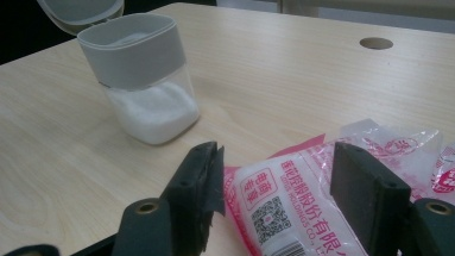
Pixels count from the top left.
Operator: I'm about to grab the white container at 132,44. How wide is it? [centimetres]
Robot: 7.5 cm
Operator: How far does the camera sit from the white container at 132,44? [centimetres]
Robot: 19.6 cm
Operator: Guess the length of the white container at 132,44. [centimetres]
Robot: 12.5 cm
